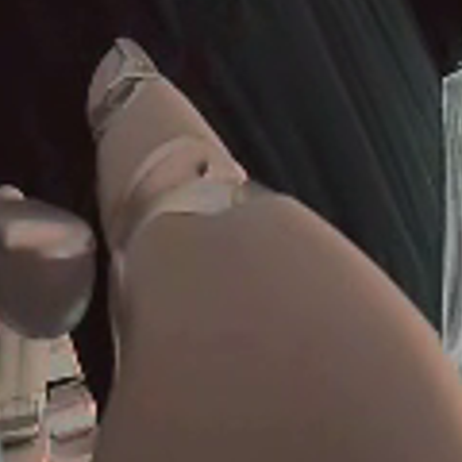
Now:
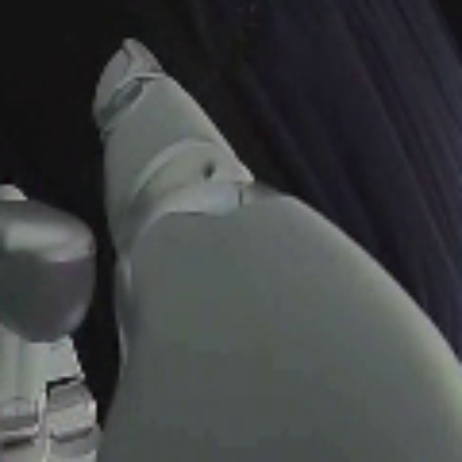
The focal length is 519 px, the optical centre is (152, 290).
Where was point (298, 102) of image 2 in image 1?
[262, 89]
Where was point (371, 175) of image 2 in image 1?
[335, 163]
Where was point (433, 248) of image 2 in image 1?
[398, 240]
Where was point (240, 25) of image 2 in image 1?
[205, 11]
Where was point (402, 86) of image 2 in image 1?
[368, 77]
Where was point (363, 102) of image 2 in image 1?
[329, 91]
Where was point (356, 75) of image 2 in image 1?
[321, 64]
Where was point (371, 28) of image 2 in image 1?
[338, 19]
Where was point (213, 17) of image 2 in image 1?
[177, 2]
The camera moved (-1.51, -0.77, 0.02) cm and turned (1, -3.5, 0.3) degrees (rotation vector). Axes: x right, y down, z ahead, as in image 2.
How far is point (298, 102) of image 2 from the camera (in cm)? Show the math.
Same point in image 1: (262, 89)
Lens distortion: too large to triangulate
Depth ≈ 123.8 cm
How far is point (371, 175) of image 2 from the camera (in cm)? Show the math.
Same point in image 1: (335, 163)
Lens distortion: too large to triangulate
Depth ≈ 148.7 cm
